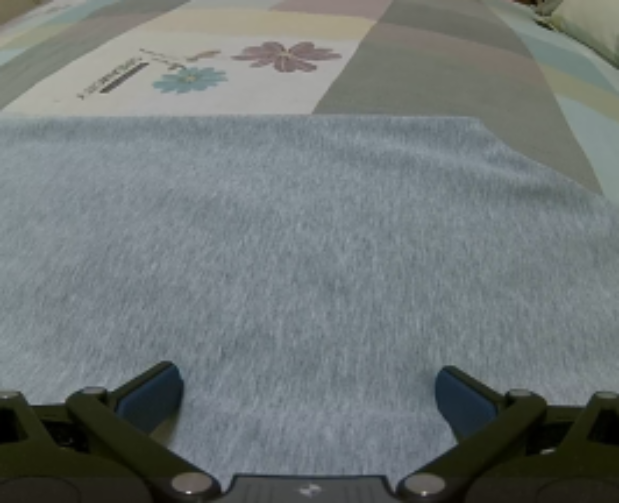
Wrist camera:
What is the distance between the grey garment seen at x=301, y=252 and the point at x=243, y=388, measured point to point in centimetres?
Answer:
7.2 centimeters.
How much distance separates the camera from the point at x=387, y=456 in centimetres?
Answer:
11.9 centimeters.
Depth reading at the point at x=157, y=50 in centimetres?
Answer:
40.9 centimeters.
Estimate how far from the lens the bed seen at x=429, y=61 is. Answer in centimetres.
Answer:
39.4 centimeters.
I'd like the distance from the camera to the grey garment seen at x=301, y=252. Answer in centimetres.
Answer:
18.6 centimeters.
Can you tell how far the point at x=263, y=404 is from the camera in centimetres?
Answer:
13.4 centimeters.
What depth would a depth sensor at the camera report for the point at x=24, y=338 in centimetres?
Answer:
14.5 centimeters.
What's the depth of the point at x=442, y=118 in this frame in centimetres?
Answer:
25.8 centimeters.
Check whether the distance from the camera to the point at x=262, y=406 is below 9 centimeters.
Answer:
No.
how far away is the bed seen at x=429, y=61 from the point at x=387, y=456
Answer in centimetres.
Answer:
41.0 centimeters.
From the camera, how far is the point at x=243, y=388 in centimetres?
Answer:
13.8 centimeters.
